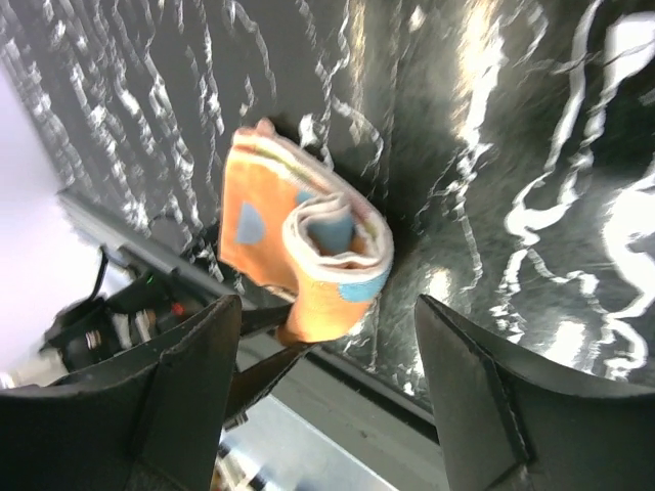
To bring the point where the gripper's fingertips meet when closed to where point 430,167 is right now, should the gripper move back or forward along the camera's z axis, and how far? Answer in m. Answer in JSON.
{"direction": "forward", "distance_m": 0.052}

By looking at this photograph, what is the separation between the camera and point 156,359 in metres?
0.086

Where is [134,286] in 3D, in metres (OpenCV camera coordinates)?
(-0.247, 0.046, 0.500)

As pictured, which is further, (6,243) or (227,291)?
(6,243)

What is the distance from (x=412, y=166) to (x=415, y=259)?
0.059 m

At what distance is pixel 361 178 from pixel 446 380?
0.483 feet

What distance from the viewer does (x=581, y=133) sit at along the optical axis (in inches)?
5.99

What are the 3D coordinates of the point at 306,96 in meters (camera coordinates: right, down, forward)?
(-0.014, -0.087, 0.228)

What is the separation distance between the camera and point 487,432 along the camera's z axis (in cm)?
8.0

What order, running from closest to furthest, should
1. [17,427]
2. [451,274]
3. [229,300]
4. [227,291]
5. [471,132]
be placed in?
[17,427], [229,300], [471,132], [451,274], [227,291]

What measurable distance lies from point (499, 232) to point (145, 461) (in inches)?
6.89

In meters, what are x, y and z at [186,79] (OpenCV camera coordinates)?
(-0.105, -0.124, 0.289)

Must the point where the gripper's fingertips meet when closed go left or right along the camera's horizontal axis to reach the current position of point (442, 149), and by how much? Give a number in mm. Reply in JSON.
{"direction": "right", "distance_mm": 55}

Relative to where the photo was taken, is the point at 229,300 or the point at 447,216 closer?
the point at 229,300

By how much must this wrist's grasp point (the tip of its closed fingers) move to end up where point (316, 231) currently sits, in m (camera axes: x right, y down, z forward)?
(-0.006, -0.029, 0.068)

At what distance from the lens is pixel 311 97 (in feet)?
0.741

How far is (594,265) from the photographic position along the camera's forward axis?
0.174 m

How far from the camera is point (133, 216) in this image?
1.629 ft

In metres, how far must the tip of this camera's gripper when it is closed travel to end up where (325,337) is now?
0.116

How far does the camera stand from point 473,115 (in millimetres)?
174

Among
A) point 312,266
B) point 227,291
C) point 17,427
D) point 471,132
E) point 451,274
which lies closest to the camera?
point 17,427

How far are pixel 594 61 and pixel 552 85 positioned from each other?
1.5cm

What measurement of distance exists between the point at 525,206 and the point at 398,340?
143 mm

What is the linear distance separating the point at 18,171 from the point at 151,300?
34.6 centimetres

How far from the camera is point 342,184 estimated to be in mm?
233

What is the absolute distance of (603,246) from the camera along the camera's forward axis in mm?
168

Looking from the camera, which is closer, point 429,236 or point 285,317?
point 429,236
